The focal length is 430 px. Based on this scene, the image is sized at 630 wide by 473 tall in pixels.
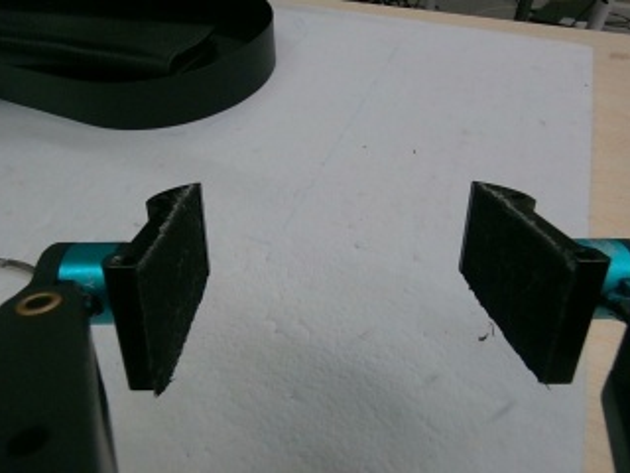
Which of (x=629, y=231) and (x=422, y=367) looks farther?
(x=629, y=231)

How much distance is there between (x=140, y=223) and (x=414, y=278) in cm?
12.3

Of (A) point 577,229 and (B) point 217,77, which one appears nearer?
(A) point 577,229

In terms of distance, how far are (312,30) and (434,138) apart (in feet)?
0.53

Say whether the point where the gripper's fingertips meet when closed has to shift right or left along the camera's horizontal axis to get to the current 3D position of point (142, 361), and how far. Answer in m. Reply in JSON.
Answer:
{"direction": "left", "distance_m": 0.036}

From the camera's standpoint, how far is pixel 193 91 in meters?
0.23

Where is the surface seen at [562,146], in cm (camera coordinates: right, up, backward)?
(12.8, 4.6, -22.4)

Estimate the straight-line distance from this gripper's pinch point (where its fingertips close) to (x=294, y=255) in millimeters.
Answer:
68

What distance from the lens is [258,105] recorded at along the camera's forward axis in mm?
258

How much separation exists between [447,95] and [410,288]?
14.8 cm

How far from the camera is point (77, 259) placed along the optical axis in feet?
0.27

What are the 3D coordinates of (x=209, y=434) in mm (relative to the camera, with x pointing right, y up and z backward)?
(-32, -61, -130)

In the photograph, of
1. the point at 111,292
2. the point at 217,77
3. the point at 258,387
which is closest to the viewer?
the point at 111,292

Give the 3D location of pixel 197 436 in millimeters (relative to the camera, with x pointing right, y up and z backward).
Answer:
(-36, -62, -130)

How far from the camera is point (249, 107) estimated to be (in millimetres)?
257

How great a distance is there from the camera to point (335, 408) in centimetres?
13.6

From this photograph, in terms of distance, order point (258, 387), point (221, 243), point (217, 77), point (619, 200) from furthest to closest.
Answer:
point (217, 77) > point (619, 200) > point (221, 243) > point (258, 387)

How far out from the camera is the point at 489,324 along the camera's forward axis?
15.5cm

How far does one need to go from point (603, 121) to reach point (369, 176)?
14.9 centimetres

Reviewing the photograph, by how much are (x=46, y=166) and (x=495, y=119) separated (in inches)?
9.75

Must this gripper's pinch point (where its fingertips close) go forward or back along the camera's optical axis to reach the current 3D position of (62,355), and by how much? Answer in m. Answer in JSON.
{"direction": "back", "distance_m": 0.054}

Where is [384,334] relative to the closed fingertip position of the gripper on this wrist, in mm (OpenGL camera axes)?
(20, -28, -41)

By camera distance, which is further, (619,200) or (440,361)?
(619,200)

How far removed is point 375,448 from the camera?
0.13m

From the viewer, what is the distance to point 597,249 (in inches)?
2.99

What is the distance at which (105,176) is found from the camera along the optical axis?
8.52 inches

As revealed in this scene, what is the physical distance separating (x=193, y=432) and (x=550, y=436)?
0.11 m
